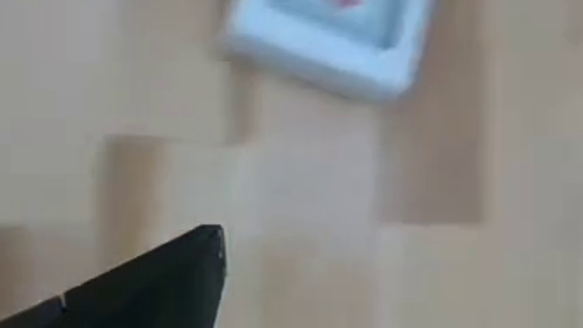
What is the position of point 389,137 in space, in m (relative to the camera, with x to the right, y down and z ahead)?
(0.035, -0.009, 0.197)

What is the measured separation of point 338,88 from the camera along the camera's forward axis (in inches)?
7.50

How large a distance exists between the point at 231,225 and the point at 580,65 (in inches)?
6.29

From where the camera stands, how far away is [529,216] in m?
0.212

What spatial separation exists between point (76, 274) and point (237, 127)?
0.201 ft

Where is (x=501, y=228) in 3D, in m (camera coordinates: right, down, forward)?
(0.080, 0.025, 0.208)

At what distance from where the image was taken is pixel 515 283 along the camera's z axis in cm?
20.8

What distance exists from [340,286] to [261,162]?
4.8 cm

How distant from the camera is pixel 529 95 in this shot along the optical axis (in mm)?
217

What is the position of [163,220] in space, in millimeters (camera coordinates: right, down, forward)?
(-36, 16, 173)

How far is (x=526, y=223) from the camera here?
211 mm

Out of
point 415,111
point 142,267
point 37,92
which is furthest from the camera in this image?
point 415,111

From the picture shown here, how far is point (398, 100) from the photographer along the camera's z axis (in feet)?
0.655

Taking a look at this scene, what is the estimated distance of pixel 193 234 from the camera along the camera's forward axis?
0.347ft

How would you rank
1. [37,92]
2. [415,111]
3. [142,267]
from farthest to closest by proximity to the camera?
1. [415,111]
2. [37,92]
3. [142,267]

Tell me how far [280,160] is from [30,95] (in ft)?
0.237

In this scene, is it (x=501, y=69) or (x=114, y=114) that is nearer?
(x=114, y=114)

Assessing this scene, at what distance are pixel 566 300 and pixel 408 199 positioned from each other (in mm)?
81

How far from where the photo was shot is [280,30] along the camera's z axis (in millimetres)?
170

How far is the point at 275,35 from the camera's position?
0.559ft

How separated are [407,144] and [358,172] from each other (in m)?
0.022

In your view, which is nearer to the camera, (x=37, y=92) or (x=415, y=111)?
(x=37, y=92)

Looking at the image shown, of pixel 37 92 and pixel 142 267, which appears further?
pixel 37 92
